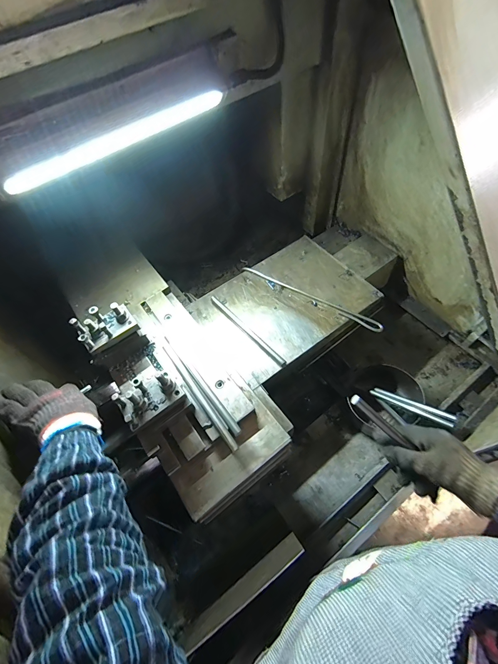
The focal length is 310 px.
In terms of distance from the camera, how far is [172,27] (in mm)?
451

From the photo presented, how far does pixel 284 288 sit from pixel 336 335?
0.182 metres

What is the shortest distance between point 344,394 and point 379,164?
0.623m

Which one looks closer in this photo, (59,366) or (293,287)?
(293,287)

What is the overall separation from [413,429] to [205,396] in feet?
1.118

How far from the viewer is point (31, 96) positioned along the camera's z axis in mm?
421

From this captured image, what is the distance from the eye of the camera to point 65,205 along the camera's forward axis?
0.892 m

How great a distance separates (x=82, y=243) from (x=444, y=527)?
170.1cm

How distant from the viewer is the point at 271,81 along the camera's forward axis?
2.051 ft

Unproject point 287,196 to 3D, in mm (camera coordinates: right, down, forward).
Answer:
(118, -409, 947)

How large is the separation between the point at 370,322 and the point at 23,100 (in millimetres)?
731

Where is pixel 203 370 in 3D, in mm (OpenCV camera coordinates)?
(-87, 74, 600)

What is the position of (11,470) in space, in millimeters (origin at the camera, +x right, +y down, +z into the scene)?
(-322, 187, 424)

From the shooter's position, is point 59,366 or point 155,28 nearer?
point 155,28

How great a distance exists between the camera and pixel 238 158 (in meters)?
1.029

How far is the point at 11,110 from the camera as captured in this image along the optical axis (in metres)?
0.421

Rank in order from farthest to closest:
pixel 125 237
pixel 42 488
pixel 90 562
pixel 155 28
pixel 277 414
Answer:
pixel 125 237 → pixel 277 414 → pixel 155 28 → pixel 42 488 → pixel 90 562

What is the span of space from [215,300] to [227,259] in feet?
1.524

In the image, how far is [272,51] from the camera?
58.5 cm

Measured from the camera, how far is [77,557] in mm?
251

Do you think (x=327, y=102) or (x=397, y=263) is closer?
(x=327, y=102)

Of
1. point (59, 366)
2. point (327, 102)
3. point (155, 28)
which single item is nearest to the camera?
point (155, 28)

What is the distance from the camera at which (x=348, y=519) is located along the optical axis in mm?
723
